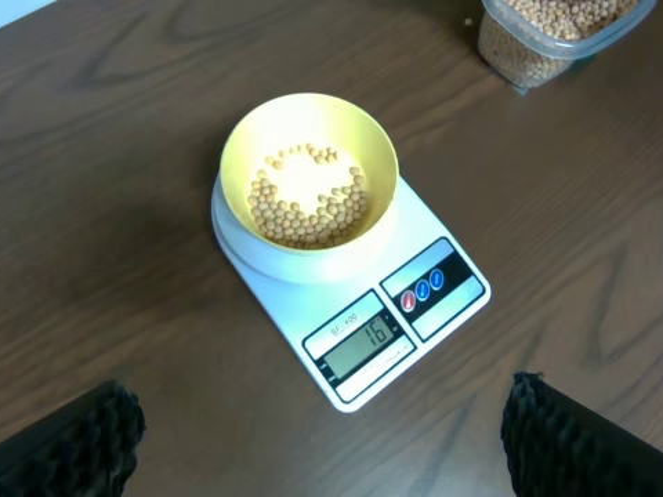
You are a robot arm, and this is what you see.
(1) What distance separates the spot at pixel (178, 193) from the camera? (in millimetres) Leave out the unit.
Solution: 378
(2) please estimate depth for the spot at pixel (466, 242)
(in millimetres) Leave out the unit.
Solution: 379
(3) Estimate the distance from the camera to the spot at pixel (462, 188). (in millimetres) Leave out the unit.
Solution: 397
